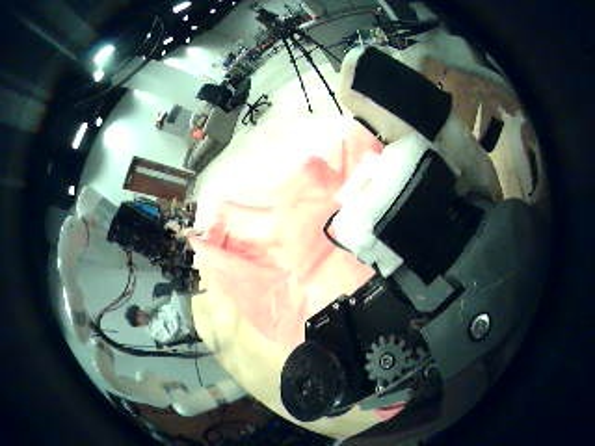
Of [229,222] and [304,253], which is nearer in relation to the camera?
[304,253]

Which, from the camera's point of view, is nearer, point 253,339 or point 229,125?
point 253,339

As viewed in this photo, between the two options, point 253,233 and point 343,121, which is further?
point 253,233

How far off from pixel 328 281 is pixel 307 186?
0.15 metres

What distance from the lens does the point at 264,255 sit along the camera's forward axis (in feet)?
0.91

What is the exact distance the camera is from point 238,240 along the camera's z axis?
1.117 feet

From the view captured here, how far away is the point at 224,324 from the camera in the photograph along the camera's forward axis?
34.8 cm

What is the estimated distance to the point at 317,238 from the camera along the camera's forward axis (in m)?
0.21

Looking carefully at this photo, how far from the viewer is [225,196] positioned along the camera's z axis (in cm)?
43.9

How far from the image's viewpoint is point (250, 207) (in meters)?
0.33

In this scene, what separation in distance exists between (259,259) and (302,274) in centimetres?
10.6

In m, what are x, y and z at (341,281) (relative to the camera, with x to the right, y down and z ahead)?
(0.065, 0.084, 0.174)

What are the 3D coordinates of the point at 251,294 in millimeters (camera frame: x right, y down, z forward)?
(-87, 158, 267)

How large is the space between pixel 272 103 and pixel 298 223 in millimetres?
2503

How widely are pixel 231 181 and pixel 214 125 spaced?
270.7 centimetres

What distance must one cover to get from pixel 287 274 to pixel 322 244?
8.7 centimetres

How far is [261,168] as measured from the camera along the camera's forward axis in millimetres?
337

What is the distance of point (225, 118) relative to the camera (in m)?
2.27

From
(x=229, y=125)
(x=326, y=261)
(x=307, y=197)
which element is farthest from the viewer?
(x=229, y=125)

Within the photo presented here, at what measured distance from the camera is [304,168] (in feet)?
0.81

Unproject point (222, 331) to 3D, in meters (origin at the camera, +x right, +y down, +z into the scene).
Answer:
(-0.237, 0.374, 0.353)

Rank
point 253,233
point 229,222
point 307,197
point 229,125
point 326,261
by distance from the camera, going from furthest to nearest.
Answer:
point 229,125 > point 229,222 > point 253,233 > point 307,197 > point 326,261

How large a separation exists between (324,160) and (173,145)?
4.92 meters
